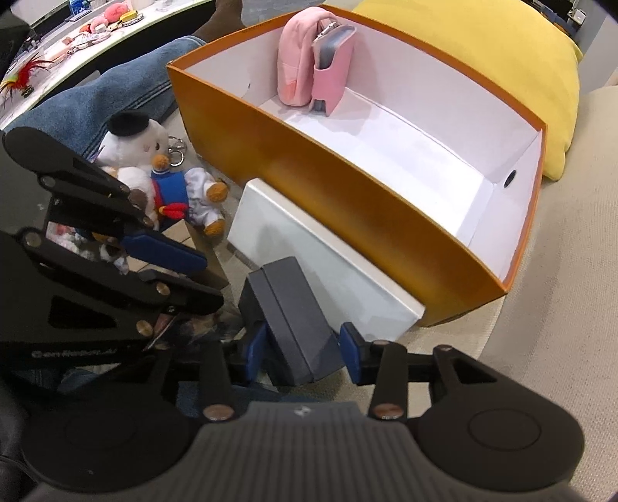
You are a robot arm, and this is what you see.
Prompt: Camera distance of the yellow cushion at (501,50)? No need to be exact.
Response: about 255 mm

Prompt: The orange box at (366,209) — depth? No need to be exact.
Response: about 154 mm

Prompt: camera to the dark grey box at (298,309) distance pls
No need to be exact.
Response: about 134 mm

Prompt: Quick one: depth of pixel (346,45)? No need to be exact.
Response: about 231 mm

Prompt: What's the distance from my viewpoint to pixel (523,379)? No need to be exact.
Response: about 158 mm

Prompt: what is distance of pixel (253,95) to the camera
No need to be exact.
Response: about 281 mm

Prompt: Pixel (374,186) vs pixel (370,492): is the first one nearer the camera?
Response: no

